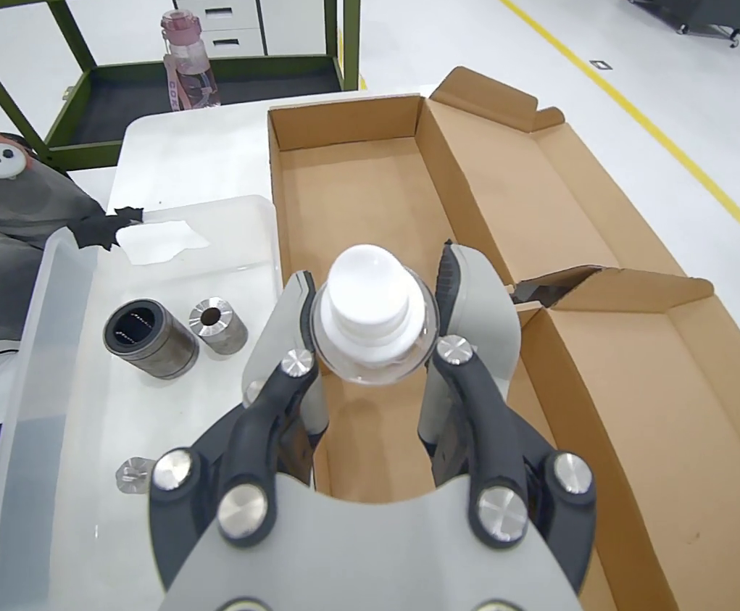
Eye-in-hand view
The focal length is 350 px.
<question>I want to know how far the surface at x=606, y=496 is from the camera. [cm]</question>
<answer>About 25.8 centimeters</answer>
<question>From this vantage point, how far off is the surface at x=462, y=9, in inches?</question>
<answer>About 83.2 inches</answer>
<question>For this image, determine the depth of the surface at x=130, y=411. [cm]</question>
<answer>About 33.1 centimeters</answer>
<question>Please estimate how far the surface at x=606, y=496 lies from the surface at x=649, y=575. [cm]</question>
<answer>About 5.4 centimeters</answer>
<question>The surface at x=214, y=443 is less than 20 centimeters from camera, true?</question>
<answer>Yes</answer>
